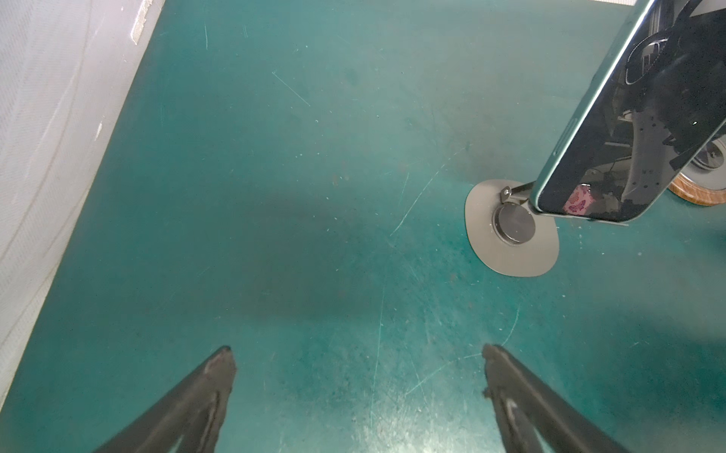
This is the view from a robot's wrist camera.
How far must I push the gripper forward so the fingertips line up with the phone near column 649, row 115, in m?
0.072 metres.
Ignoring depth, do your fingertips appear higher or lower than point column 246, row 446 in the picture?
Higher.
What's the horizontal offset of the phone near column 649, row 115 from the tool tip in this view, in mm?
146 millimetres to the right.
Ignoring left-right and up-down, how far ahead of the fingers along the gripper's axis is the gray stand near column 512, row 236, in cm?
12.2 centimetres.
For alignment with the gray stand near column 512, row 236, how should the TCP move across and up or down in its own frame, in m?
0.131 metres to the right; 0.020 metres down.
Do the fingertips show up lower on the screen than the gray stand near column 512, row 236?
Yes.
